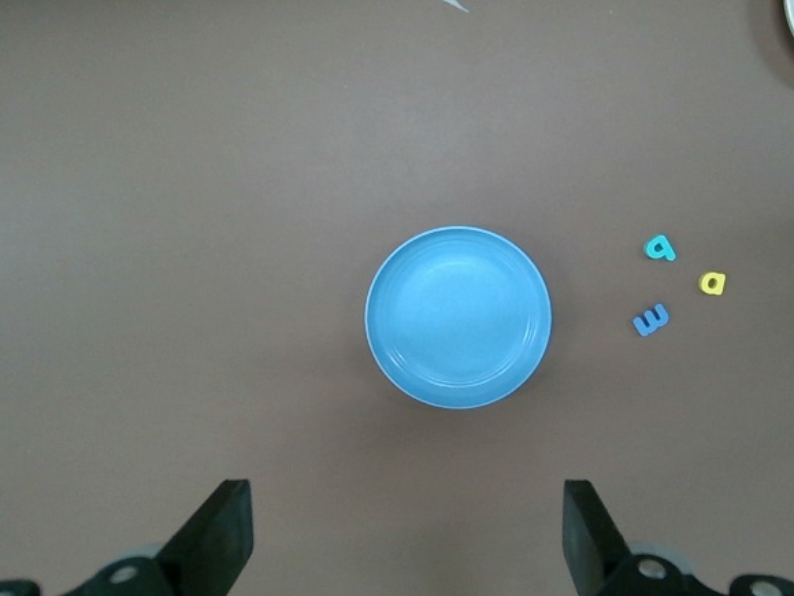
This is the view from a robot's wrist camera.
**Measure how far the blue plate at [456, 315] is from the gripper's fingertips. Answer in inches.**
16.6 inches

